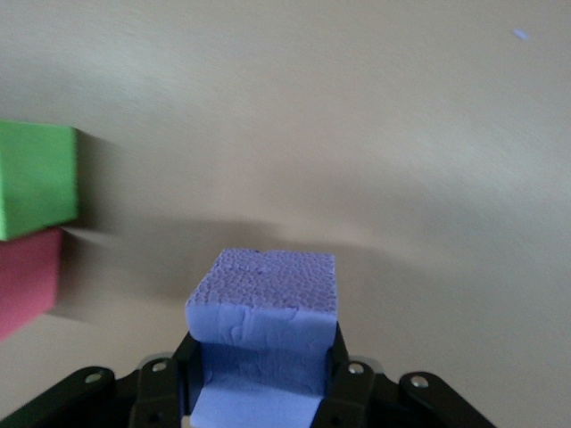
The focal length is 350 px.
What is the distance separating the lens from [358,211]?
0.237 m

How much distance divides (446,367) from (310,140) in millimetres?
202

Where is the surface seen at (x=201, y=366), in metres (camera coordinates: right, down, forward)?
(-0.035, 0.060, 0.138)

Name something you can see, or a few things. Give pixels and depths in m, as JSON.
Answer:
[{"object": "red block", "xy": [28, 275], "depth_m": 0.220}]

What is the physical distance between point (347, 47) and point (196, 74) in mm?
96

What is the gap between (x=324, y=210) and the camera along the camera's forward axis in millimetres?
237

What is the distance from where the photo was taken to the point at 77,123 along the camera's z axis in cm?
22.3

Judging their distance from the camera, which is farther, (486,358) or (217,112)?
(486,358)

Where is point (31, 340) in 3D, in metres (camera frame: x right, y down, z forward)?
(-0.192, 0.092, 0.257)

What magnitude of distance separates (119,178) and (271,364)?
167 millimetres

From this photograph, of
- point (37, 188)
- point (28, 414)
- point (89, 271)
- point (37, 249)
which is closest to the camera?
point (28, 414)

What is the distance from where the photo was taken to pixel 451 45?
0.214 meters

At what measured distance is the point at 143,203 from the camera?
0.771 feet

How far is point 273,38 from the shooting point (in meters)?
0.213

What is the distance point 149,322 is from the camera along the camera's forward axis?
0.833 ft

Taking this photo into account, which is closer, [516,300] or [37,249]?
[37,249]

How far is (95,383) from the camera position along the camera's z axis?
0.340ft

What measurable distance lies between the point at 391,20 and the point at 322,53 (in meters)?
0.046
